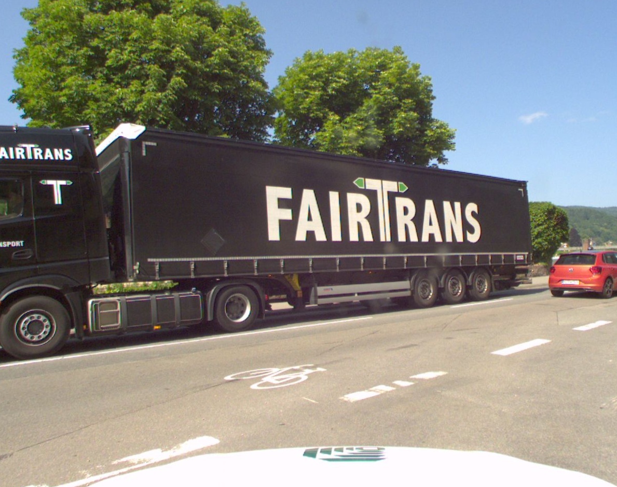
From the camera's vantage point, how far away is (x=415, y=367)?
6620 millimetres

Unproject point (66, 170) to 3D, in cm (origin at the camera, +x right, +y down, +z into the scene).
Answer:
(-414, -124, 896)

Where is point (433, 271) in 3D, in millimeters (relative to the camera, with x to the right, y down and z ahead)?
(3669, 820, 14511)

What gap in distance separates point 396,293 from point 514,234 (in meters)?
5.93

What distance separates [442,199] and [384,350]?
26.8 feet

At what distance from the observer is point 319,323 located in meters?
11.3

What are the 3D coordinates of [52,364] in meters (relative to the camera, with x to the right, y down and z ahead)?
(-3.84, 1.80, 7.76)

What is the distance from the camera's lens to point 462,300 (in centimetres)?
1598

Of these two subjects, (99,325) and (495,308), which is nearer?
(99,325)

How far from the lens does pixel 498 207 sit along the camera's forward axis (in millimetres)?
16302

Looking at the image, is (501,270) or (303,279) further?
(501,270)

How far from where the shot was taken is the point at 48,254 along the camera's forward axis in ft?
28.5

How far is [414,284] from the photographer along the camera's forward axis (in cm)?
1377

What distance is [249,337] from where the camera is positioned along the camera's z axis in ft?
31.1

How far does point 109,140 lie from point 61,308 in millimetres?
3619

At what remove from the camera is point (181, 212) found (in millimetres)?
10007

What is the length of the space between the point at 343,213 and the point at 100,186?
5670 mm

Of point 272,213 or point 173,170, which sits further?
point 272,213

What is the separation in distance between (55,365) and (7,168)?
10.9 feet

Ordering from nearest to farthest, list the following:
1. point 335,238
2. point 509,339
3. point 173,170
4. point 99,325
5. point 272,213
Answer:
point 509,339
point 99,325
point 173,170
point 272,213
point 335,238

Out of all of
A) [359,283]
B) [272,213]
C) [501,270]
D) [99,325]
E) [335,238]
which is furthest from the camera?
[501,270]

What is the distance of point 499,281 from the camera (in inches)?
666

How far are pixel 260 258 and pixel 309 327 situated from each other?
5.92 ft
